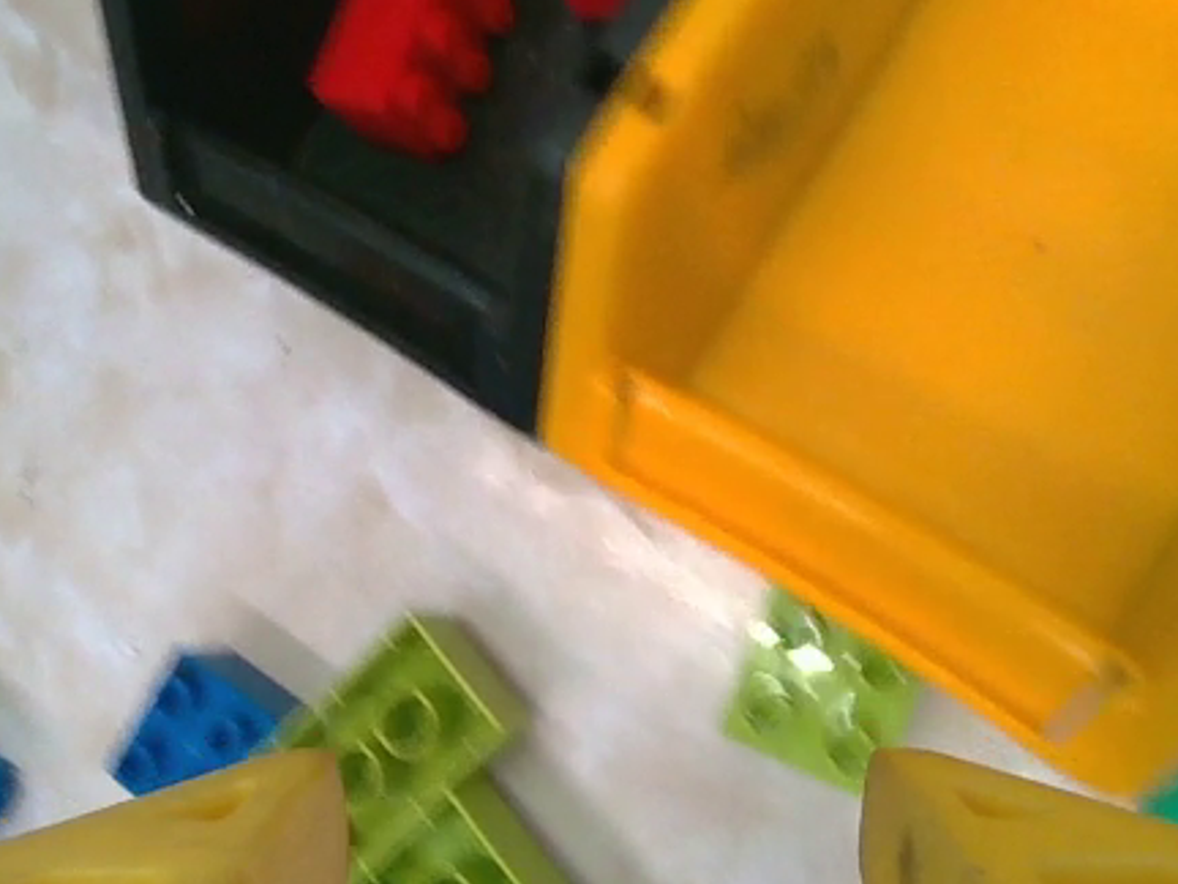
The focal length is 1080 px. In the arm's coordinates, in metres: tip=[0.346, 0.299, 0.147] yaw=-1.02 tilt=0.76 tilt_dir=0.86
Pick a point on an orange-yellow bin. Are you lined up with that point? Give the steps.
Orange-yellow bin: at (816, 525)
Spot straight below the gripper: (771, 741)
Error right in the image: about 0.012 m
Error up in the image: about 0.037 m
Image right, in the arm's axes = (cos(yaw), sin(yaw)) = (cos(-1.02), sin(-1.02)) = (0.523, -0.852)
Image up, in the arm's axes = (-sin(yaw), cos(yaw)) = (0.852, 0.523)
Move = error right * image right + error up * image up = 0.012 * (0.523, -0.852) + 0.037 * (0.852, 0.523) = (0.038, 0.009) m
Target = tip + move = (0.346, 0.299) + (0.038, 0.009) = (0.384, 0.308) m
Length of the move = sqrt(0.038^2 + 0.009^2) = 0.039 m
Lined up (within 0.02 m)? 0.039 >= 0.02, so no
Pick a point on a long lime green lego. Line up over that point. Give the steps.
Long lime green lego: at (440, 811)
Spot straight below the gripper: (771, 741)
Error right in the image: about -0.066 m
Error up in the image: about -0.014 m
Image right, in the arm's axes = (cos(yaw), sin(yaw)) = (cos(-1.02), sin(-1.02)) = (0.523, -0.852)
Image up, in the arm's axes = (-sin(yaw), cos(yaw)) = (0.852, 0.523)
Move = error right * image right + error up * image up = -0.066 * (0.523, -0.852) + (-0.014) * (0.852, 0.523) = (-0.046, 0.049) m
Target = tip + move = (0.346, 0.299) + (-0.046, 0.049) = (0.300, 0.348) m
Length of the move = sqrt((-0.046)^2 + 0.049^2) = 0.067 m
Lined up before the move (within 0.02 m)? 0.067 >= 0.02, so no
